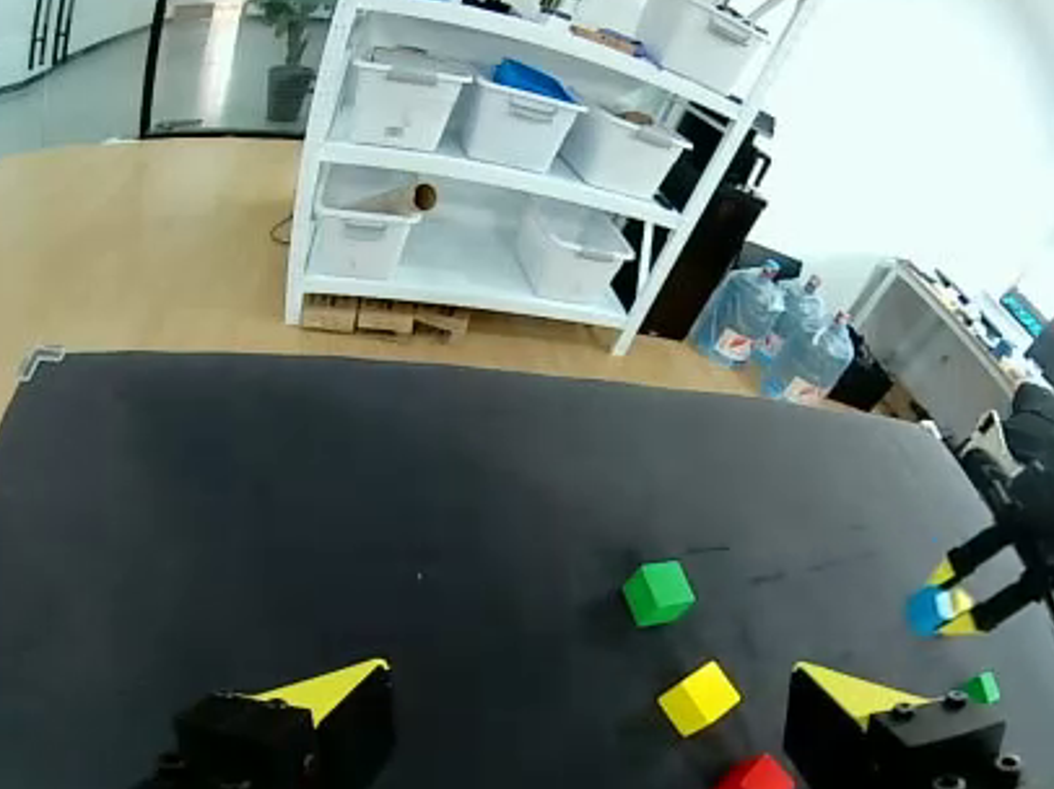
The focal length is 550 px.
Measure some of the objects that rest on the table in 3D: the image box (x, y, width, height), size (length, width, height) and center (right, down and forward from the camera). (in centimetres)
1. yellow cube: [657, 662, 83, 75]; [3.1, 3.0, 2.9]; [9.4, 17.5, 26.7] cm
2. green cube: [623, 561, 73, 67]; [3.3, 3.0, 2.7]; [7.9, 12.7, 31.7] cm

